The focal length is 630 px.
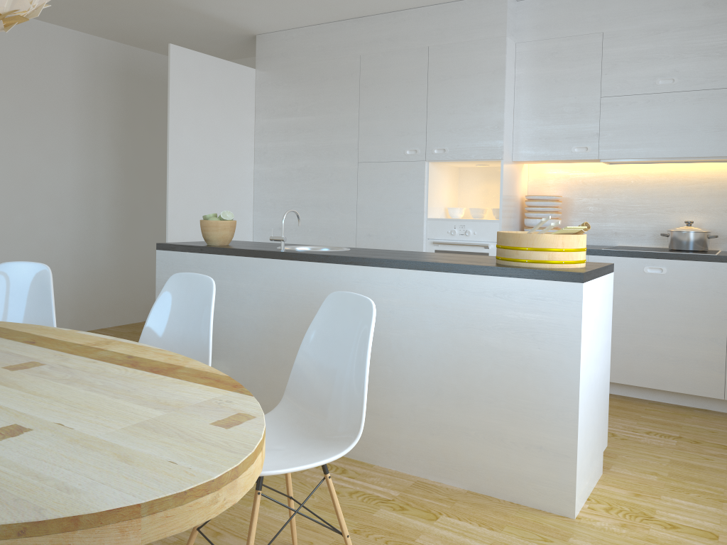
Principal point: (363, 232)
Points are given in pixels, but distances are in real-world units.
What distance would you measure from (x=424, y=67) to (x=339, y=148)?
95 centimetres

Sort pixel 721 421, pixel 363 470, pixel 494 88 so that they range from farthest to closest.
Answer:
pixel 494 88 → pixel 721 421 → pixel 363 470

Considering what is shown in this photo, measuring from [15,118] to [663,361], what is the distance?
5169 millimetres

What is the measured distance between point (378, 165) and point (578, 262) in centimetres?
255

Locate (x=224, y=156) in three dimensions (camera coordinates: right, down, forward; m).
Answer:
(-1.17, -0.64, 5.30)

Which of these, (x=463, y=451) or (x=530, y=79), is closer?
(x=463, y=451)

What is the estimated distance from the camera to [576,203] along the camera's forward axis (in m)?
4.71

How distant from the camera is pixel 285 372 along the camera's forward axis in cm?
315

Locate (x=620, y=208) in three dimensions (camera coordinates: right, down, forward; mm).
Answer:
(1861, -178, 4544)

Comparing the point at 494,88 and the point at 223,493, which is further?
the point at 494,88

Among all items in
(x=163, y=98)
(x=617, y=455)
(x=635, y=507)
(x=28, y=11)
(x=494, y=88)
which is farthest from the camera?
(x=163, y=98)

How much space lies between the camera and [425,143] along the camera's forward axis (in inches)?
185

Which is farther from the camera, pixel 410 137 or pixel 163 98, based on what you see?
pixel 163 98

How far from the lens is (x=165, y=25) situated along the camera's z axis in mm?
5363

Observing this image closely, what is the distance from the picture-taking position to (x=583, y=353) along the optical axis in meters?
2.42

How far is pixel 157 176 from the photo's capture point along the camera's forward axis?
6396mm

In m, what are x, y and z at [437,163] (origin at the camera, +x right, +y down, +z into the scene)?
(0.57, -0.53, 4.84)

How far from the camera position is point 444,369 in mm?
2688

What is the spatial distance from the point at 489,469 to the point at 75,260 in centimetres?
442

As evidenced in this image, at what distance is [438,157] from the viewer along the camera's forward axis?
4.66 metres

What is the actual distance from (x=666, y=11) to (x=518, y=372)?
280cm

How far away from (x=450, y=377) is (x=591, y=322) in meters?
0.62

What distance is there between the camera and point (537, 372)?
2478 mm
